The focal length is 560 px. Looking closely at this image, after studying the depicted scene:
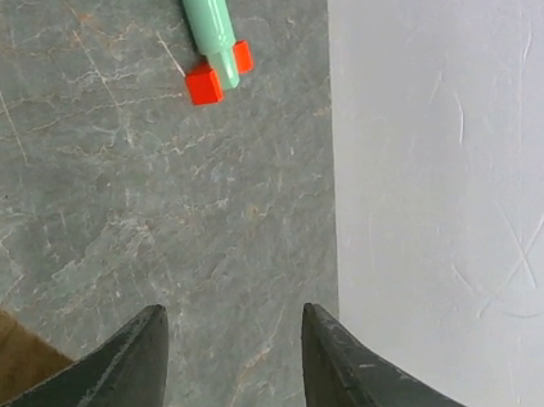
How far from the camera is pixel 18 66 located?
1.000 feet

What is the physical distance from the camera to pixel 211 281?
1.582ft

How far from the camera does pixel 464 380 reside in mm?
770

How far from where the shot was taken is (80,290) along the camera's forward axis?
33.9 centimetres

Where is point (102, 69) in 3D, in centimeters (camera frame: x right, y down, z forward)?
(-11.2, -8.7, 36.6)

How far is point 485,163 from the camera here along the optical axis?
741 millimetres

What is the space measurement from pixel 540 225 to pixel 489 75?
20.1cm

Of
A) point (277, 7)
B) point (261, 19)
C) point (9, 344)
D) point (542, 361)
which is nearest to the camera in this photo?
point (9, 344)

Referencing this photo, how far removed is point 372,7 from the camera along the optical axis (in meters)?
0.784

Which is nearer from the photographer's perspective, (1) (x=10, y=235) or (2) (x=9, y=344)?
(2) (x=9, y=344)

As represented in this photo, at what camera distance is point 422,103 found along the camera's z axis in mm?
766

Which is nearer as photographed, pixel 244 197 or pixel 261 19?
pixel 244 197

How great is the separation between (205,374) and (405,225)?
0.416 metres

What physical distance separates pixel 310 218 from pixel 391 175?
15.4 cm

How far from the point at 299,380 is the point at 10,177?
0.462 m

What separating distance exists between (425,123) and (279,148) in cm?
24.8

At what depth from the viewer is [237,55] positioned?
491 mm

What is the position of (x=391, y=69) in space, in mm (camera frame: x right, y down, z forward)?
(160, -179, 780)

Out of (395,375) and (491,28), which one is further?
(491,28)

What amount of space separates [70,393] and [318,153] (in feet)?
2.168

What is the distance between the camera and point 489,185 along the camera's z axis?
741mm

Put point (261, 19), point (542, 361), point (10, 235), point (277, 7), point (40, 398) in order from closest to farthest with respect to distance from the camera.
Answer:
point (40, 398), point (10, 235), point (261, 19), point (277, 7), point (542, 361)

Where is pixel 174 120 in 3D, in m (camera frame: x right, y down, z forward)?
(-0.077, -0.065, 0.439)
